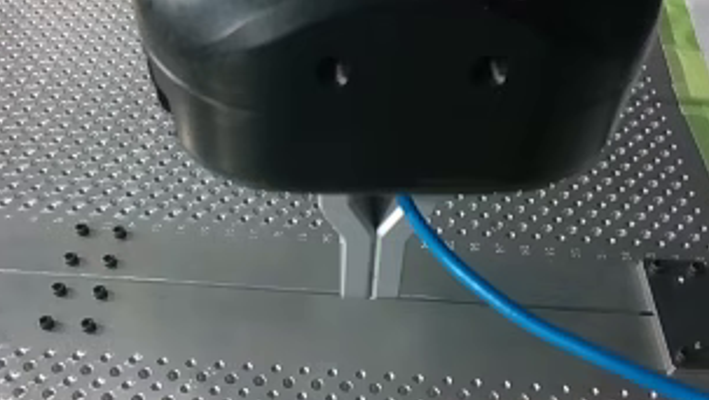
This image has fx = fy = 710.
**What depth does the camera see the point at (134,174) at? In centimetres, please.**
Around 61.3 cm

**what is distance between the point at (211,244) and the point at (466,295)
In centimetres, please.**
Around 20.4 cm

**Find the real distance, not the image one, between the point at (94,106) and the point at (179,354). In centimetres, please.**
Around 29.6 cm

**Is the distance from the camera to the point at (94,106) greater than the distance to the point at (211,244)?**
Yes

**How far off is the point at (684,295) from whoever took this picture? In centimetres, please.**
Around 55.1 cm

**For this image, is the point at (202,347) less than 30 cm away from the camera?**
No

